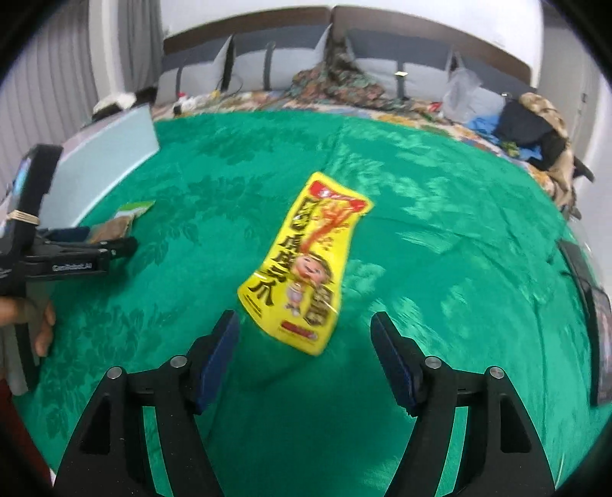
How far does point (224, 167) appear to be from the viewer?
0.960 ft

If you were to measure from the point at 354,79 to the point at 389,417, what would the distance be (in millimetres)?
1209

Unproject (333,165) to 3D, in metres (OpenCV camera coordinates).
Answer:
(0.039, -0.112, 0.287)

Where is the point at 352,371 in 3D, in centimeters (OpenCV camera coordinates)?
(2.9, 7.0, 12.5)

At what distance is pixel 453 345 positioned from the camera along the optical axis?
0.425 feet

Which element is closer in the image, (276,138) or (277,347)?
(277,347)

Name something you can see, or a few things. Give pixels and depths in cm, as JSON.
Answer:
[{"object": "green pouch", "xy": [126, 217], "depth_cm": 21.3}, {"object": "yellow snack packet", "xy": [302, 260], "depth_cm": 17.7}]

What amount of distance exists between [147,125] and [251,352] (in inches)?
16.87

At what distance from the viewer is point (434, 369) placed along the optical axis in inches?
2.60

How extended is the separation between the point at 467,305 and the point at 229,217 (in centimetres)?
22.5

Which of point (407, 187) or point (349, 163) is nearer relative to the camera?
point (407, 187)

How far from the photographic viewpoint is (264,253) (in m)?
0.189

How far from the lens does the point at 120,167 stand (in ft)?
0.946

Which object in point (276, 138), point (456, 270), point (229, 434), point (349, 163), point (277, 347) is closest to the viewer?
point (229, 434)

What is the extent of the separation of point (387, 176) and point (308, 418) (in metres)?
0.269

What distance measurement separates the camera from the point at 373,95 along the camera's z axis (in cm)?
79.2

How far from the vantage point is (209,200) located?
9.52 inches

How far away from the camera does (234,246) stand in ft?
0.637
